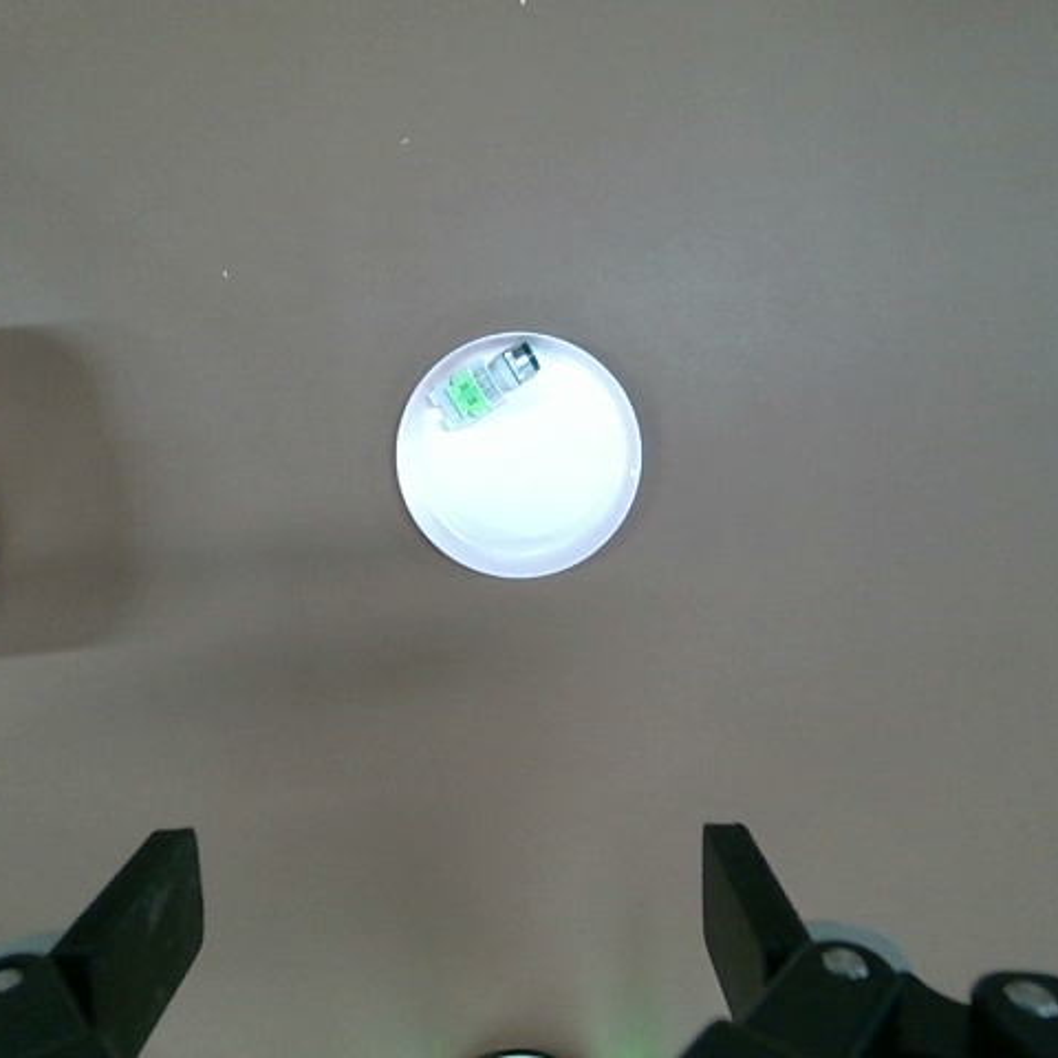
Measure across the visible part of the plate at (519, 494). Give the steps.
Physical span ≈ 18.4 cm
Edges: (397, 455), (640, 455)
Span in pixels = 640 - 397 = 243 px
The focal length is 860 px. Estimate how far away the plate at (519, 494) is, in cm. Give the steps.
Depth = focal length * physical span / span in pixels = 860 * 18.4 / 243 = 65.1 cm
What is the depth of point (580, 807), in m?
0.704
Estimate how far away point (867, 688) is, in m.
0.682
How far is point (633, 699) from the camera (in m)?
0.689
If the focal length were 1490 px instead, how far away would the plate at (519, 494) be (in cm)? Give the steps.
Depth = focal length * physical span / span in pixels = 1490 * 18.4 / 243 = 112.8 cm
